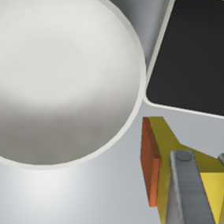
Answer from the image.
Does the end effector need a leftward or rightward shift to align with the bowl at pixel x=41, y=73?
left
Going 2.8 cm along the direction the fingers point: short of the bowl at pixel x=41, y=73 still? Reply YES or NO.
YES.
